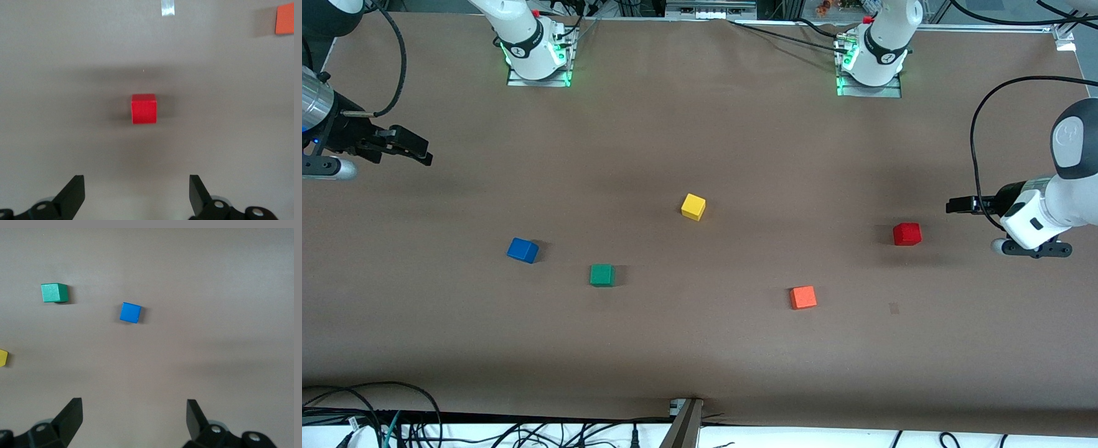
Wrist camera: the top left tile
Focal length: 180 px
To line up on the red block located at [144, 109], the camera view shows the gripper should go up.
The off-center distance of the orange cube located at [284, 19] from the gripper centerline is 262mm right.
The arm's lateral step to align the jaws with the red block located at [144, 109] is 2mm right.
